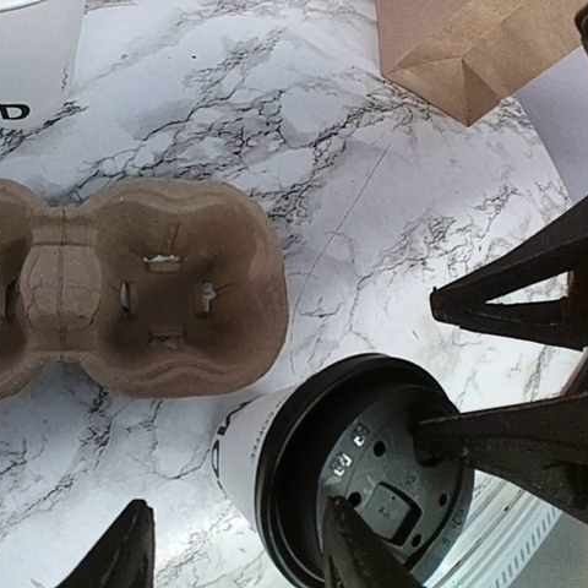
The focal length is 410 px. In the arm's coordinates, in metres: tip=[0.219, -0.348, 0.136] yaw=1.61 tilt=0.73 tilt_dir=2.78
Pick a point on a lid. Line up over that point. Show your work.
Lid: at (361, 472)
Where the gripper would land: (160, 452)
Gap right in the image ≈ 0.038 m
Gap up in the image ≈ 0.007 m (measured parallel to the ground, though from here the point appears below the landing spot)
Image right, in the arm's axes = (cos(yaw), sin(yaw)) = (cos(1.61), sin(1.61)) = (-0.039, 0.999)
Image up, in the arm's axes = (-sin(yaw), cos(yaw)) = (-0.999, -0.039)
Move = gap right * image right + gap up * image up = 0.038 * (-0.039, 0.999) + 0.007 * (-0.999, -0.039) = (-0.008, 0.038) m
Target = tip + move = (0.219, -0.348) + (-0.008, 0.038) = (0.211, -0.310) m
Distance to move = sqrt((-0.008)^2 + 0.038^2) = 0.039 m
Lined up before moving (within 0.02 m)? 0.039 >= 0.02, so no
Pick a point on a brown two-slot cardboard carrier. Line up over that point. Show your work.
Brown two-slot cardboard carrier: at (67, 288)
Where the gripper would land: (160, 452)
Gap right in the image ≈ -0.049 m
Gap up in the image ≈ 0.075 m
Image right, in the arm's axes = (cos(yaw), sin(yaw)) = (cos(1.61), sin(1.61)) = (-0.039, 0.999)
Image up, in the arm's axes = (-sin(yaw), cos(yaw)) = (-0.999, -0.039)
Move = gap right * image right + gap up * image up = -0.049 * (-0.039, 0.999) + 0.075 * (-0.999, -0.039) = (-0.073, -0.052) m
Target = tip + move = (0.219, -0.348) + (-0.073, -0.052) = (0.146, -0.400) m
Distance to move = sqrt((-0.073)^2 + (-0.052)^2) = 0.090 m
Lined up before moving (within 0.02 m)? 0.090 >= 0.02, so no
